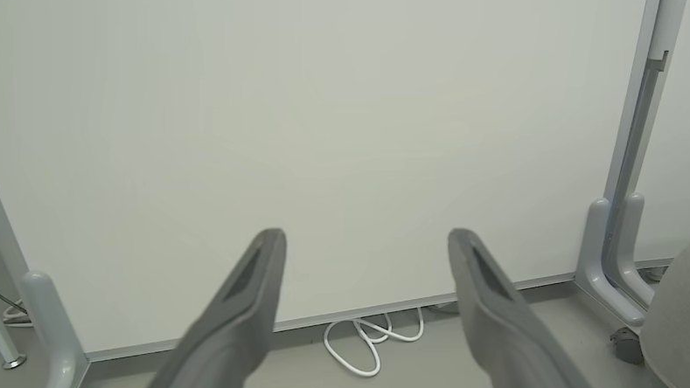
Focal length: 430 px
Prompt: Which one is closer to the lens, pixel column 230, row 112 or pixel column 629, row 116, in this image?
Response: Pixel column 230, row 112.

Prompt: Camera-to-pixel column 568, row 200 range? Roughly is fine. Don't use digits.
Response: Seven hundred forty-four millimetres.

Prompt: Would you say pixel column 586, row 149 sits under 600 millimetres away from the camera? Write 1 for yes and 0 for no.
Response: 0

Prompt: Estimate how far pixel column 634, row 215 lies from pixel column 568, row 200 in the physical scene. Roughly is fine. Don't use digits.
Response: One hundred sixty millimetres.

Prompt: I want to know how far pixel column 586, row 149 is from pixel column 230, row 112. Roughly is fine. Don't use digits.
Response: Five hundred eighty-four millimetres.

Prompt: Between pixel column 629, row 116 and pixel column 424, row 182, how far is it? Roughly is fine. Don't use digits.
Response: Three hundred seventy-eight millimetres.

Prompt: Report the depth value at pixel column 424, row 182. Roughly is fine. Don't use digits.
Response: Six hundred eighty-six millimetres.

